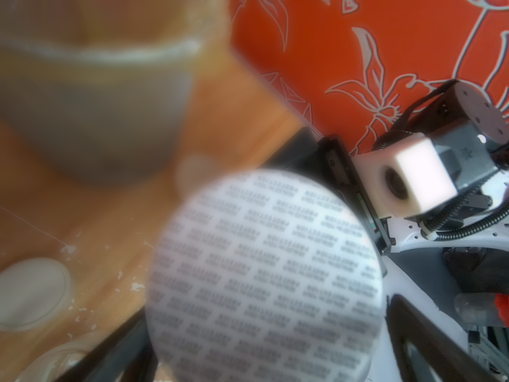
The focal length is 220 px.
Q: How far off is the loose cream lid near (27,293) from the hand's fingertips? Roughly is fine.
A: 377 millimeters.
